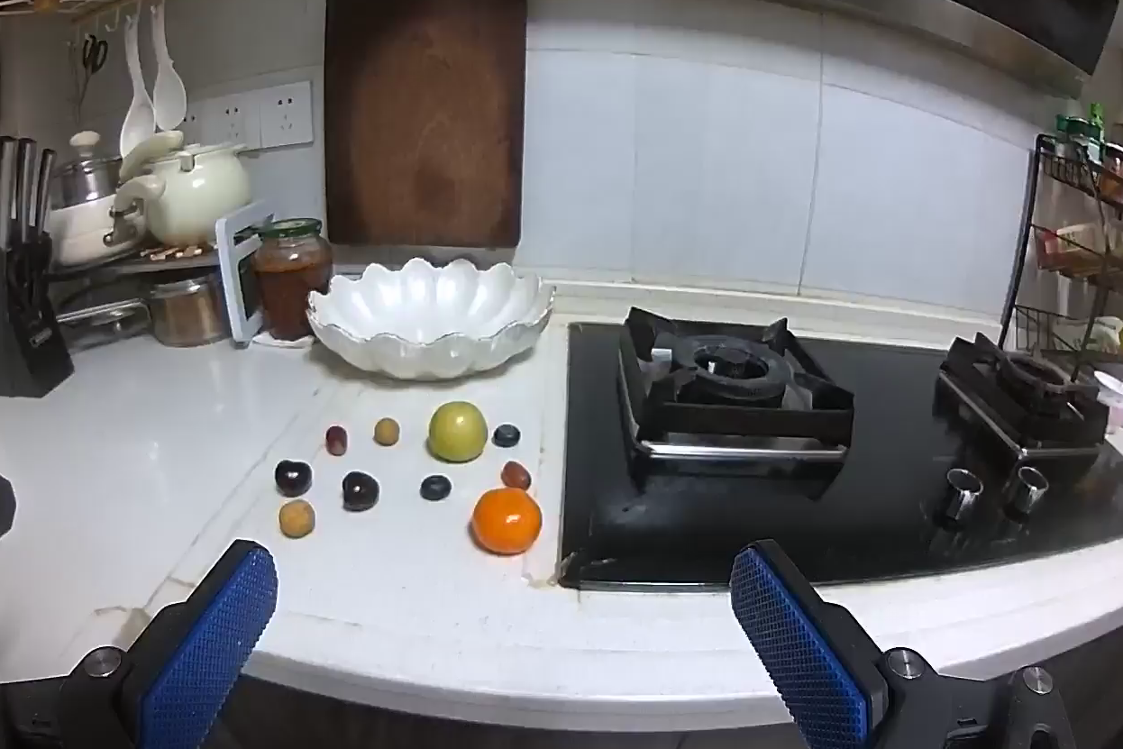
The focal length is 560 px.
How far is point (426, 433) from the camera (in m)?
0.487
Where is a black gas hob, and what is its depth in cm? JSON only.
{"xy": [863, 516], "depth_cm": 36.0}
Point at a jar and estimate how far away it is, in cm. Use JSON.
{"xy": [293, 260], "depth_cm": 62.6}
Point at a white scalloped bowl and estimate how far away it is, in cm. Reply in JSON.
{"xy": [423, 321], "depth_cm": 70.9}
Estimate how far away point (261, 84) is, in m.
0.669
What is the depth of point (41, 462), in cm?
41.4
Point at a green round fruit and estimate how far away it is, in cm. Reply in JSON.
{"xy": [458, 434], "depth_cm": 43.3}
